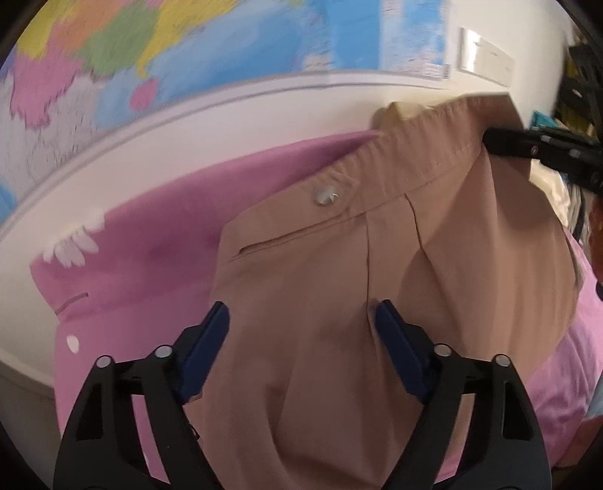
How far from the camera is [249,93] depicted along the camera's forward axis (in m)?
0.202

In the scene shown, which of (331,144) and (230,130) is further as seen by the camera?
(331,144)

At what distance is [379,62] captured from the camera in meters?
0.215

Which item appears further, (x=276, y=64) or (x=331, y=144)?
(x=331, y=144)

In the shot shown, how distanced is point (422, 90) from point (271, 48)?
23.5cm

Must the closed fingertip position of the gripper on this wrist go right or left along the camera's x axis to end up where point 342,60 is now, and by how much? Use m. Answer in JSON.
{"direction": "right", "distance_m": 0.045}

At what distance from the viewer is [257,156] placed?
10.13 inches

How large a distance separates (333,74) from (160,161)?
0.219 meters

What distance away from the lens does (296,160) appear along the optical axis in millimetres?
270

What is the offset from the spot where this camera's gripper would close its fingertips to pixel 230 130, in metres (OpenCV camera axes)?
(-0.079, -0.157, 0.096)

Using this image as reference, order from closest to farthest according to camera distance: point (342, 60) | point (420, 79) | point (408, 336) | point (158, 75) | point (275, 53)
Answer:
point (408, 336) → point (158, 75) → point (275, 53) → point (342, 60) → point (420, 79)

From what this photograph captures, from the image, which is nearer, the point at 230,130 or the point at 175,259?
the point at 230,130

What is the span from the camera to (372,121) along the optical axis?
28.2 cm

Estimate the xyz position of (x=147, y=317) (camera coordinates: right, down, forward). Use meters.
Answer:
(-0.168, 0.081, 0.202)

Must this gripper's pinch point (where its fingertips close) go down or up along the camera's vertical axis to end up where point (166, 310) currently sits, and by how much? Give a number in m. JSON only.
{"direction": "down", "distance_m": 0.037}

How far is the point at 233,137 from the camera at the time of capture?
0.765ft

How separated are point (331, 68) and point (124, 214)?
298mm

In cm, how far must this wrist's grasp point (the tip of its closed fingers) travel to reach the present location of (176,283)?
18.4

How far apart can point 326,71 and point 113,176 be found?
27.1 centimetres

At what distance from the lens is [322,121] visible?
0.850ft

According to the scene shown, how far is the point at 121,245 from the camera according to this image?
0.782 feet

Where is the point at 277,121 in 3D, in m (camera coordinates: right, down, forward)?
(-0.028, -0.139, 0.239)

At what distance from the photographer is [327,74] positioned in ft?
0.699

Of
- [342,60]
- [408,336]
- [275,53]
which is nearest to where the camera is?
[408,336]

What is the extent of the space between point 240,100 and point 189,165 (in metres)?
0.093

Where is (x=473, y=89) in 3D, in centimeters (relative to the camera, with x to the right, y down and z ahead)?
(32.7, -29.2, 27.9)

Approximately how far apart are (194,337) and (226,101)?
8.74 inches
